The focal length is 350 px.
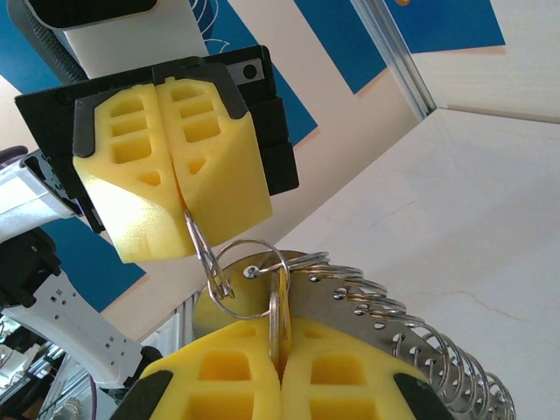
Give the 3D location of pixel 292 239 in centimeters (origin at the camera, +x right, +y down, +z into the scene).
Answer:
(3.2, 6.6, 77.2)

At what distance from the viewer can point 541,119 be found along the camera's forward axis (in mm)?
564

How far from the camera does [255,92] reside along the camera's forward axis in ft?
0.513

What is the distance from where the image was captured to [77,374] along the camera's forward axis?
944 millimetres

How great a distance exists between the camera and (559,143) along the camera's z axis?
1.614 ft

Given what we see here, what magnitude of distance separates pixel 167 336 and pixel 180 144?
2.680ft

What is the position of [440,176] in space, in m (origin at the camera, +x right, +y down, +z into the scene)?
(0.288, -0.060, 0.607)

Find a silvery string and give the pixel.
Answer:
(420, 336)

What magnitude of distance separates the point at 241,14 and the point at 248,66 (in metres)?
0.628

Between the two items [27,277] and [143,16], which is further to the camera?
[27,277]

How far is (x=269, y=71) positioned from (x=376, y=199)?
56.2 centimetres

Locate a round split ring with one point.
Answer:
[255,272]

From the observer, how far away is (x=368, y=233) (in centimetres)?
62.1

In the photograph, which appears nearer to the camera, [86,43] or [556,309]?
[86,43]

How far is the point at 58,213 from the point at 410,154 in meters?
0.645

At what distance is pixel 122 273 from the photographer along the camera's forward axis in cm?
81.7

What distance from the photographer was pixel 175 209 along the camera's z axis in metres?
0.079

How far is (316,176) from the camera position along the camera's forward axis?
840 millimetres

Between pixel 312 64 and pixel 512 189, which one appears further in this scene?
pixel 312 64
